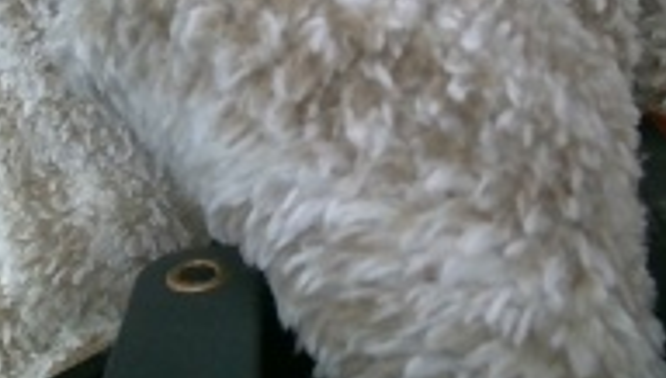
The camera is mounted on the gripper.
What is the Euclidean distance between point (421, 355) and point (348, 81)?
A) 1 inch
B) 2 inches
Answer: A
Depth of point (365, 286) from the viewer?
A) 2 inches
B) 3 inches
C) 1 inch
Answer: B
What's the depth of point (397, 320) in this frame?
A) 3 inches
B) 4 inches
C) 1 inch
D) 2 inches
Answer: A
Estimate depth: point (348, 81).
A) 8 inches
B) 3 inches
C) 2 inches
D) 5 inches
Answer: B
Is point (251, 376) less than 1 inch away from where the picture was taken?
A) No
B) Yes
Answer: A
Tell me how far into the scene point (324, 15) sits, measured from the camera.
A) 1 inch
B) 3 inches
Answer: B
